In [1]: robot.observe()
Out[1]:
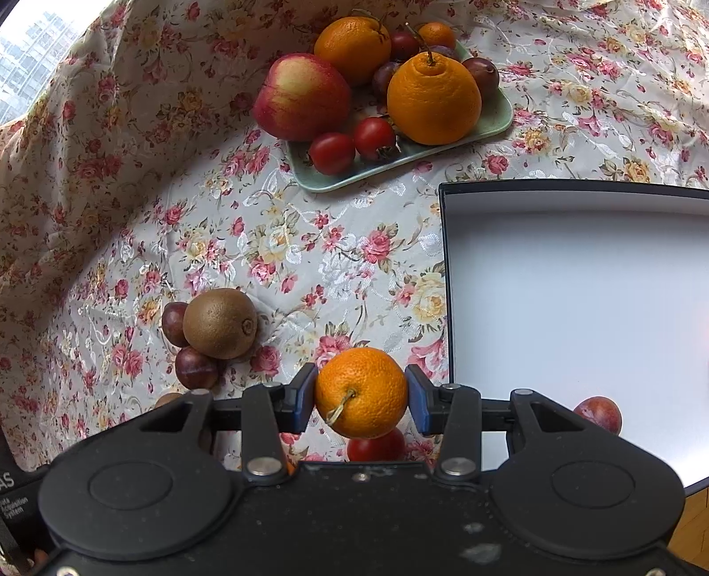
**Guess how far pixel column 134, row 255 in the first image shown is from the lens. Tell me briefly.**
About 28.8 cm.

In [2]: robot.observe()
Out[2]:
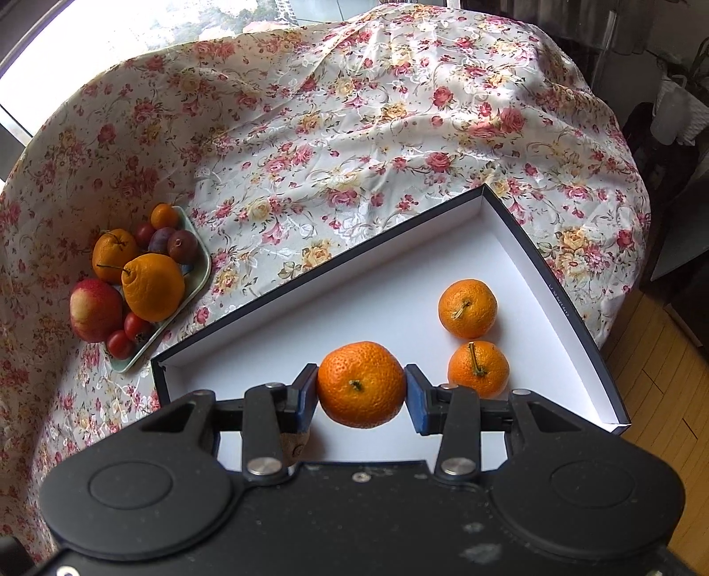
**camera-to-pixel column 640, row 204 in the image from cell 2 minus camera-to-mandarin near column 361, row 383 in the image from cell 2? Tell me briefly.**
Something like 13.9 cm.

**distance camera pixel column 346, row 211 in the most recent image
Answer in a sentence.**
The camera is 29.3 cm from pixel column 346, row 211 in the most recent image.

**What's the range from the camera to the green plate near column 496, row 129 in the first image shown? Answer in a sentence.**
That's 21.5 cm.

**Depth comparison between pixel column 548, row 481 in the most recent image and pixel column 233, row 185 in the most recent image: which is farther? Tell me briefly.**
pixel column 233, row 185 in the most recent image

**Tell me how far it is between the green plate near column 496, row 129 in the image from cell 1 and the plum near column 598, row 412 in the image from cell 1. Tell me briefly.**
Approximately 20.7 cm.

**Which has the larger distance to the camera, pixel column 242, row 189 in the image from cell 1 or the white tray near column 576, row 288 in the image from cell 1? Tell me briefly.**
Farther: pixel column 242, row 189 in the image from cell 1

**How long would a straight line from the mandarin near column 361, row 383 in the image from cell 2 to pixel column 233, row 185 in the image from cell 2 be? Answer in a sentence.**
It's about 32.1 cm.

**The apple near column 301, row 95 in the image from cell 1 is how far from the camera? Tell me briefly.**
Around 19.4 cm.

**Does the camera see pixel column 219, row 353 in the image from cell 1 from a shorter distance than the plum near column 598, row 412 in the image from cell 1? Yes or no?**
No.

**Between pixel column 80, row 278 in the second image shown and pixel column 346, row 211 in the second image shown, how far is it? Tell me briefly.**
Somewhere around 35.9 cm.

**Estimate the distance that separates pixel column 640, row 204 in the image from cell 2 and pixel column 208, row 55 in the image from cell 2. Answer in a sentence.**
It comes to 55.5 cm.

